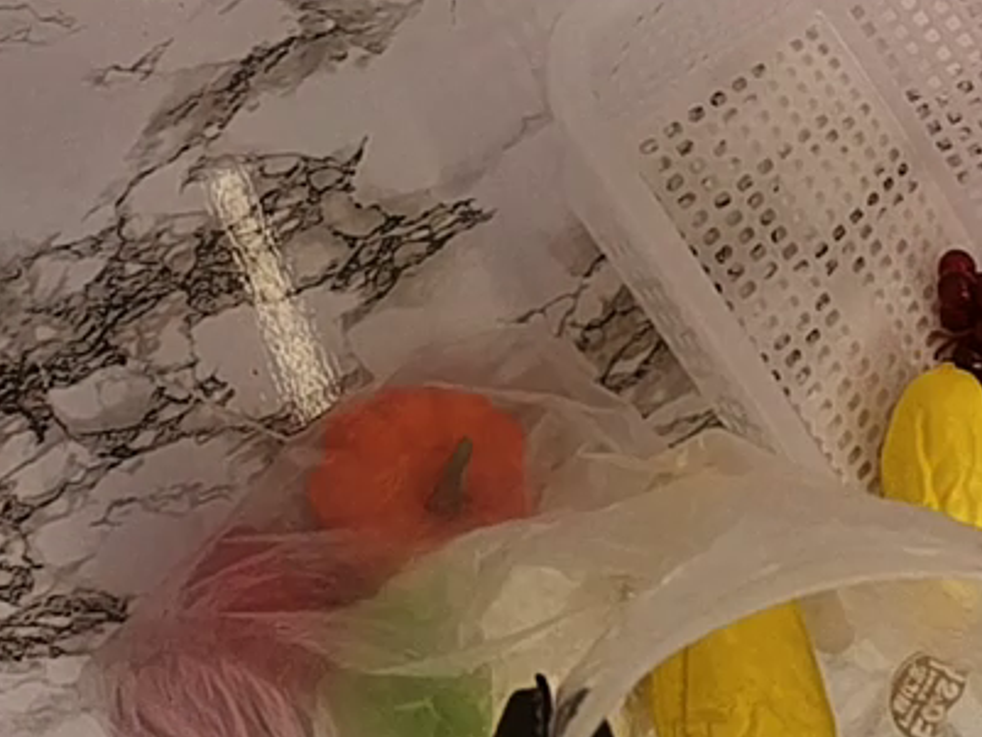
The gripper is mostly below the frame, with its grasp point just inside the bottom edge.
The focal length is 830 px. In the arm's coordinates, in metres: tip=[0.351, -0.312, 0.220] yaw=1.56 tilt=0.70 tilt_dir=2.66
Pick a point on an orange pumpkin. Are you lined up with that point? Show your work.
Orange pumpkin: at (402, 486)
Going straight down, the gripper lands at: (352, 544)
Gap right in the picture ~ 0.010 m
Gap up in the picture ~ 0.023 m
Picture right, in the arm's axes = (cos(yaw), sin(yaw)) = (cos(1.56), sin(1.56)) = (0.011, 1.000)
Picture up, in the arm's axes = (-sin(yaw), cos(yaw)) = (-1.000, 0.011)
Move = gap right * picture right + gap up * picture up = 0.010 * (0.011, 1.000) + 0.023 * (-1.000, 0.011) = (-0.023, 0.010) m
Goal = tip + move = (0.351, -0.312) + (-0.023, 0.010) = (0.328, -0.302) m
Distance to move = sqrt((-0.023)**2 + 0.010**2) = 0.025 m
Lined up (within 0.02 m)? 0.025 >= 0.02, so no
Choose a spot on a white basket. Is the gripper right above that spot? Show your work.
White basket: at (821, 91)
Going straight down, the gripper lands at: (352, 544)
Gap right in the picture ~ 0.227 m
Gap up in the picture ~ 0.206 m
Picture right, in the arm's axes = (cos(yaw), sin(yaw)) = (cos(1.56), sin(1.56)) = (0.011, 1.000)
Picture up, in the arm's axes = (-sin(yaw), cos(yaw)) = (-1.000, 0.011)
Move = gap right * picture right + gap up * picture up = 0.227 * (0.011, 1.000) + 0.206 * (-1.000, 0.011) = (-0.204, 0.229) m
Goal = tip + move = (0.351, -0.312) + (-0.204, 0.229) = (0.147, -0.083) m
Distance to move = sqrt((-0.204)**2 + 0.229**2) = 0.307 m
Lined up (within 0.02 m)? 0.307 >= 0.02, so no
